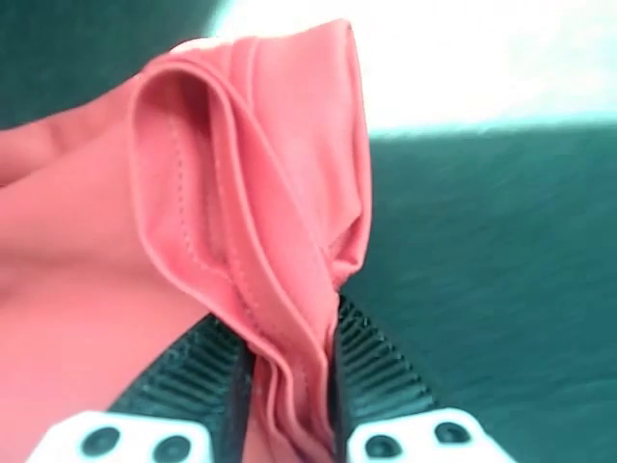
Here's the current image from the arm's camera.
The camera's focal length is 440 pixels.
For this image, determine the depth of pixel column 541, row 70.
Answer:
around 15.8 centimetres
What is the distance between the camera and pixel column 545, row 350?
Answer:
around 16.6 centimetres
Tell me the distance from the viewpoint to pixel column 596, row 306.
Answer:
around 16.5 centimetres
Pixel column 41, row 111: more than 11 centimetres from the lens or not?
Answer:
yes
